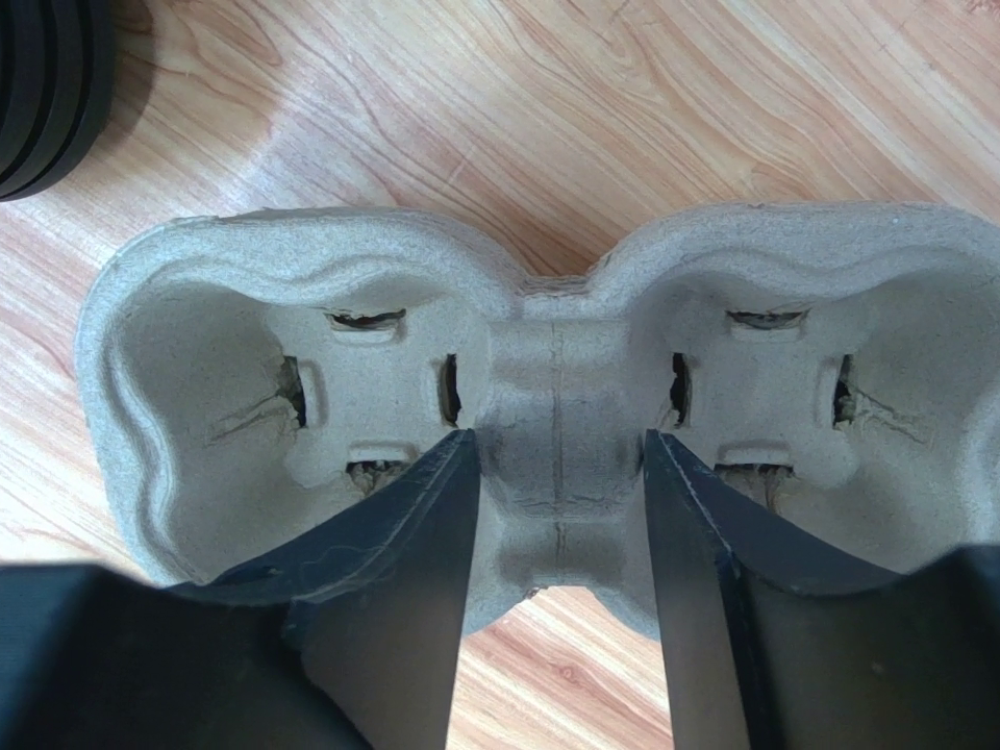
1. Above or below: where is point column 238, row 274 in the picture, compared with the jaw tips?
Above.
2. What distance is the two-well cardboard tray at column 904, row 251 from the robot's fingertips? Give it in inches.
About 3.3 inches.
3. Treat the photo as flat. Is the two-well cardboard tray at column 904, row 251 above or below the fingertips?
Above.
